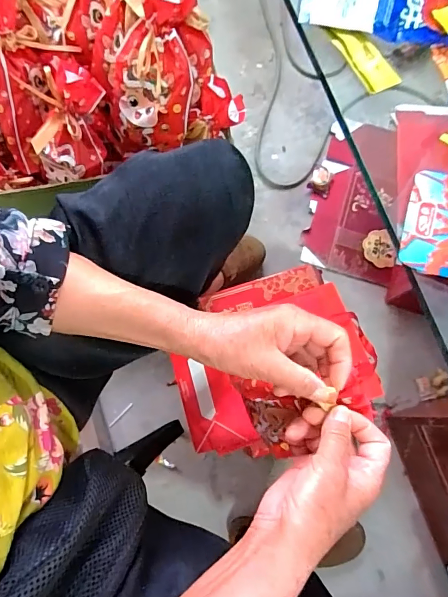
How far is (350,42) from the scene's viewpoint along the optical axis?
415mm

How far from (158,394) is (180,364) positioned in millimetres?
233

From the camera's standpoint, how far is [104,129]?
1.914 ft

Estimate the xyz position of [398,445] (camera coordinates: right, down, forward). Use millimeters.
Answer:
(340, 293, 756)

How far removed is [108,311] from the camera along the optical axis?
11.68 inches

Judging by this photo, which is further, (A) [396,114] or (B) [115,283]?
(A) [396,114]

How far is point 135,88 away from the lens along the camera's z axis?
50.8cm

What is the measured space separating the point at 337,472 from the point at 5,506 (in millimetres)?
252

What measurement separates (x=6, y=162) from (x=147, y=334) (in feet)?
1.415

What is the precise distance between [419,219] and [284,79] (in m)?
0.786

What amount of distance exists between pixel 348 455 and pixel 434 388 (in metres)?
0.598

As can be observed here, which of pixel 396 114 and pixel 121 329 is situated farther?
pixel 396 114

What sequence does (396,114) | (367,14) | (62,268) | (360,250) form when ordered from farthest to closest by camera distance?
(360,250) > (396,114) > (367,14) > (62,268)

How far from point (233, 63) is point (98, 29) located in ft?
1.897

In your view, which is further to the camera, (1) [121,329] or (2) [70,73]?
(2) [70,73]

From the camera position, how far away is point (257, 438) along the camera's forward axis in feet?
1.764

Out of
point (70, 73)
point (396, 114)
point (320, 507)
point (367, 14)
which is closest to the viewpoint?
point (320, 507)

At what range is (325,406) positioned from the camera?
0.321 meters

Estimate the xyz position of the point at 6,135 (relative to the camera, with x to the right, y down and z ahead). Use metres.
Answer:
(-0.304, -0.224, 0.537)

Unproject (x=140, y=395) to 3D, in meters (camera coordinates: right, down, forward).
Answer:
(-0.173, 0.201, 0.754)

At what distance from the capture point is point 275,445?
420 mm

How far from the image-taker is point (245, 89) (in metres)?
0.994

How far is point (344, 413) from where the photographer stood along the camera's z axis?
31.3cm
